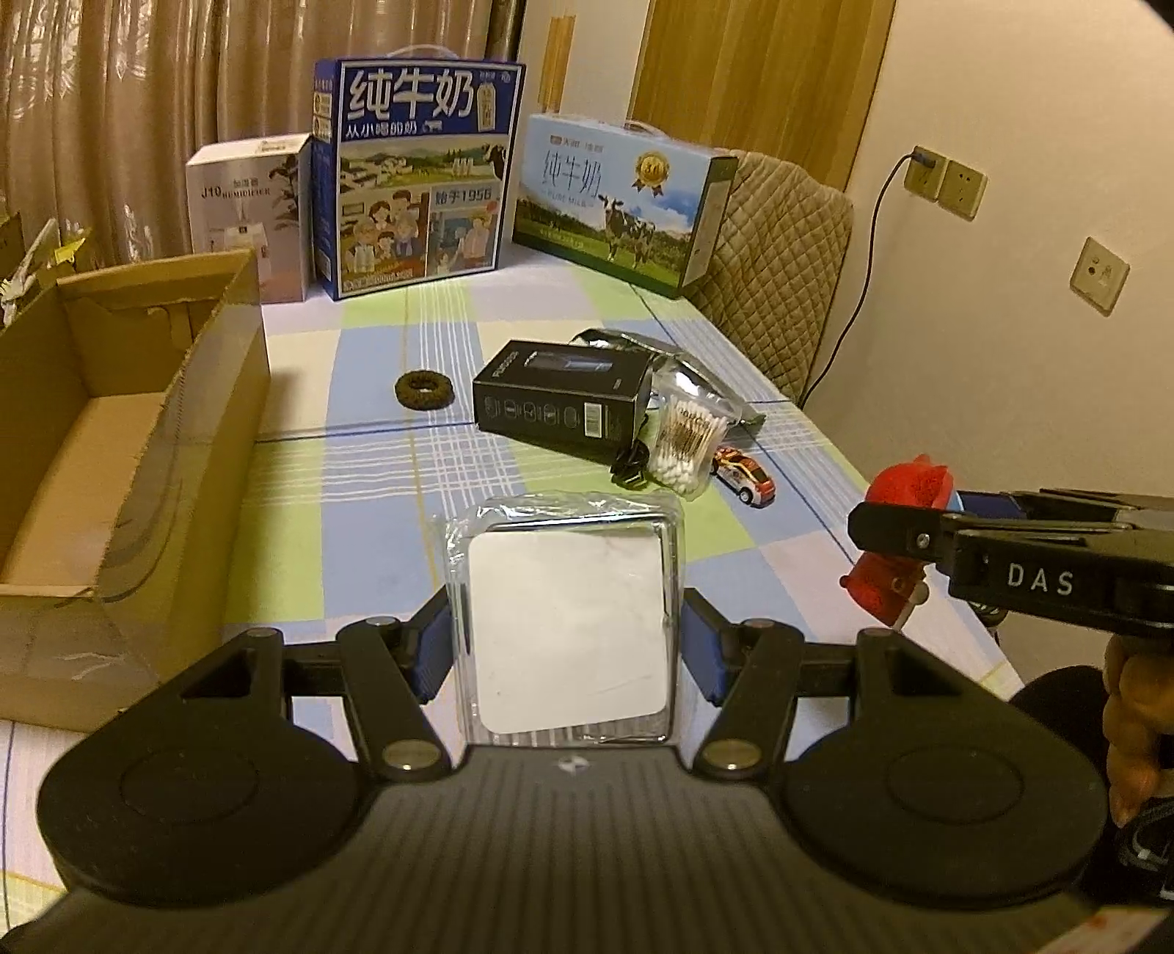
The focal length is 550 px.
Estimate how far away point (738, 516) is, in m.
0.406
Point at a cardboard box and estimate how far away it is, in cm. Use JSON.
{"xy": [625, 203], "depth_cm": 66.1}
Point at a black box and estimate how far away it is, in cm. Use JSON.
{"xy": [544, 392], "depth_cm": 40.0}
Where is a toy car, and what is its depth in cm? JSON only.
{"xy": [739, 472], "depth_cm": 42.0}
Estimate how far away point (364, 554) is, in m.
0.325
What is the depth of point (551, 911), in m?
0.037
